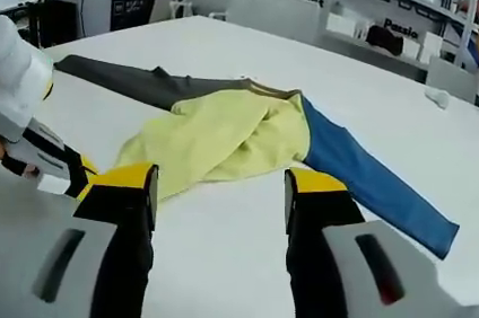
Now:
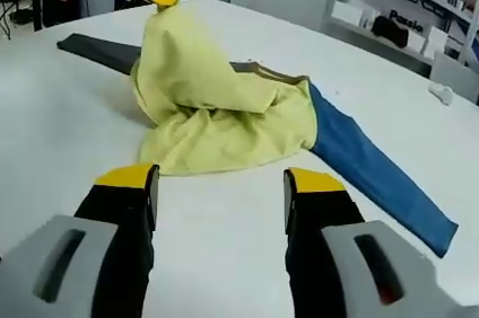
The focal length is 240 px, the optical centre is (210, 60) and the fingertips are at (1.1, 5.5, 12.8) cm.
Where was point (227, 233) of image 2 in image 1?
[221, 242]
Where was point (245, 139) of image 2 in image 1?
[237, 153]
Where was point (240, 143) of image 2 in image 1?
[231, 157]
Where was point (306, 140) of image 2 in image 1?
[298, 152]
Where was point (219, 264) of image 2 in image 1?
[215, 270]
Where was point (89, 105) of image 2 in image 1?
[86, 123]
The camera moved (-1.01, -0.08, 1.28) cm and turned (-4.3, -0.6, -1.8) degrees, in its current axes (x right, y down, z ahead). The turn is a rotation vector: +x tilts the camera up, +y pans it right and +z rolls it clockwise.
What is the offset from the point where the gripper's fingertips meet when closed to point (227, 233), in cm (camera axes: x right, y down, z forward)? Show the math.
Same point in image 1: (221, 242)
Lens distortion: too large to triangulate
Depth ≈ 18.6 cm
Right of the camera ≈ 1.6 cm
Down from the camera ≈ 16.7 cm
From the fingertips = (right, down, depth) − fingertips = (1.6, 16.7, 18.6) − (1.1, 5.5, 12.8) = (0.5, 11.2, 5.8) cm
Would the fingertips close on that exact spot? no
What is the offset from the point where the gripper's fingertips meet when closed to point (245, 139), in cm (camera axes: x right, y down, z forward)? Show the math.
Same point in image 1: (237, 153)
Lens distortion: small
With the camera's turn undone = (237, 153) rotated by (4.3, 0.6, 1.8) degrees = (236, 134)
Shift in x = 236 − 245 = -9 px, too small to triangulate
Depth ≈ 30.8 cm
Right of the camera ≈ 4.7 cm
Down from the camera ≈ 10.6 cm
From the fingertips = (right, down, depth) − fingertips = (4.7, 10.6, 30.8) − (1.1, 5.5, 12.8) = (3.6, 5.1, 18.0) cm
Would the fingertips close on that exact spot? no
